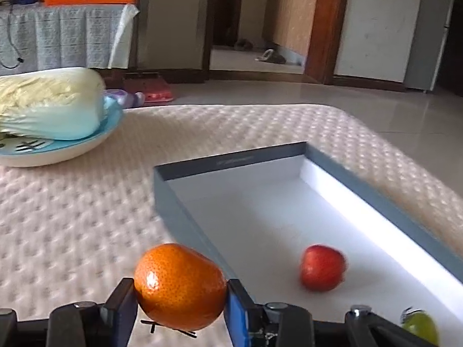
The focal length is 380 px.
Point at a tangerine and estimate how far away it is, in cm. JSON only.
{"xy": [181, 293], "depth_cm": 13.1}
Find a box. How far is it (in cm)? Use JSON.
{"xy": [382, 206], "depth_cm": 30.0}
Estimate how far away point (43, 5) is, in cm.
147.6
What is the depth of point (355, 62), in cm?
252.5
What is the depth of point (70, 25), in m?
1.501
